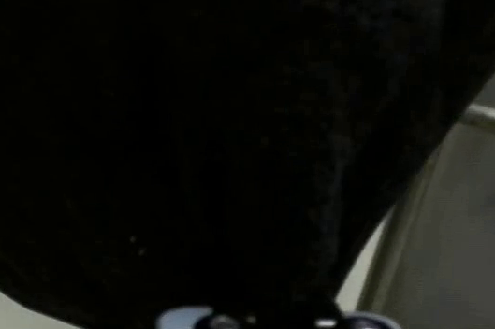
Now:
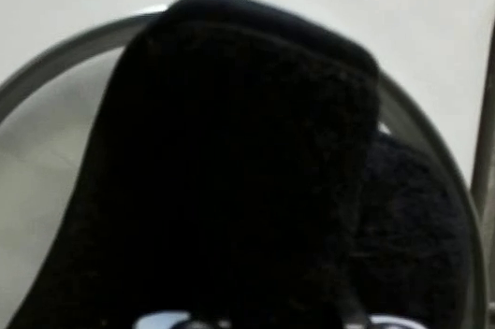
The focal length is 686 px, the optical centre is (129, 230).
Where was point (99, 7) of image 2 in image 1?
out of view
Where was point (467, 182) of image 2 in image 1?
out of view
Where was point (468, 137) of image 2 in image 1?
out of view
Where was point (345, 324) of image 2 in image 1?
on the gripper
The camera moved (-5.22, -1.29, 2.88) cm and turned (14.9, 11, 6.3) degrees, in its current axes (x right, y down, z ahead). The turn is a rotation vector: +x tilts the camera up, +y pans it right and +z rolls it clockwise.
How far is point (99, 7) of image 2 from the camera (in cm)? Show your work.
Same point in image 1: out of view, so can't triangulate
Depth by eye ≈ 19.2 cm
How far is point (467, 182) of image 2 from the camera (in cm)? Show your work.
Same point in image 1: out of view, so can't triangulate
Depth by eye ≈ 21.8 cm
